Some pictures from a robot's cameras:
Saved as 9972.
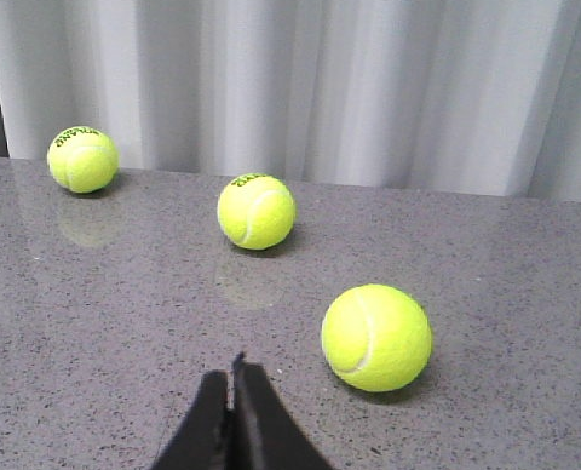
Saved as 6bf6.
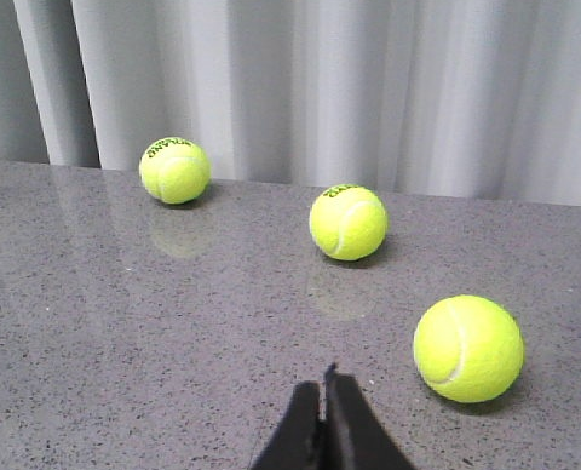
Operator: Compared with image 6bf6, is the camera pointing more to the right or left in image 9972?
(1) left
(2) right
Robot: (2) right
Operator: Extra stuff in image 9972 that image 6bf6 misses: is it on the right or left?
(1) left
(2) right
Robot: (2) right
